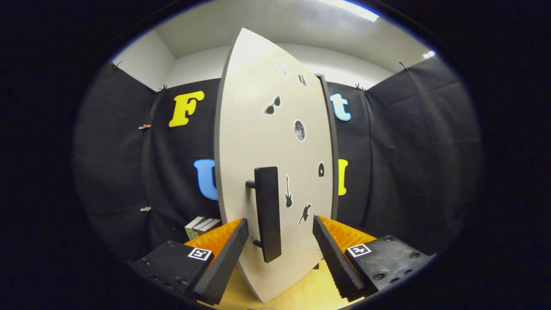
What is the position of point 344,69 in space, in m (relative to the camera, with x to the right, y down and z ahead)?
(0.656, -1.061, 1.021)

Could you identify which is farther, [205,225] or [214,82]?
[214,82]

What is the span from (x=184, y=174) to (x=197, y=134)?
30.4 centimetres

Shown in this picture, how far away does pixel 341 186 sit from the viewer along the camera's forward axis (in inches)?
38.67

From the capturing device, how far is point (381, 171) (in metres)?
0.922

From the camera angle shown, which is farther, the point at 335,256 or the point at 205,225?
the point at 205,225

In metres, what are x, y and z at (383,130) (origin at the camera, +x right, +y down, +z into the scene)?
(0.840, -0.281, 0.885)

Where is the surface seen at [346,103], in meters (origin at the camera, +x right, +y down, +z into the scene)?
(0.554, -0.541, 0.984)

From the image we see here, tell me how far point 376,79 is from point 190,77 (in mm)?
1856

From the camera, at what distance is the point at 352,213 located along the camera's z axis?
1.003 meters

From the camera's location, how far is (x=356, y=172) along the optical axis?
100.0 centimetres

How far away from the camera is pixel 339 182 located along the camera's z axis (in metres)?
0.981

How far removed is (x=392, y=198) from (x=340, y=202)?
0.436 meters

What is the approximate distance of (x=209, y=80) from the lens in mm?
798

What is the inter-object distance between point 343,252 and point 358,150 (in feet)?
3.648

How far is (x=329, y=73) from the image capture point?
1.002 meters

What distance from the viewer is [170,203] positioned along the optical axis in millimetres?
717

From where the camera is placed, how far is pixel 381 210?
86.5 centimetres

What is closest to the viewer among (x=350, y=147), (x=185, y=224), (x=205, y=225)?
(x=205, y=225)

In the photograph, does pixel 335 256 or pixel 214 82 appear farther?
pixel 214 82

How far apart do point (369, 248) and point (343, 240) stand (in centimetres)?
2.9

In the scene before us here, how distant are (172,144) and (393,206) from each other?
1.672 m

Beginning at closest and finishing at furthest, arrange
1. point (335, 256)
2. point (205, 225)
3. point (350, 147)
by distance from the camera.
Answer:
1. point (335, 256)
2. point (205, 225)
3. point (350, 147)
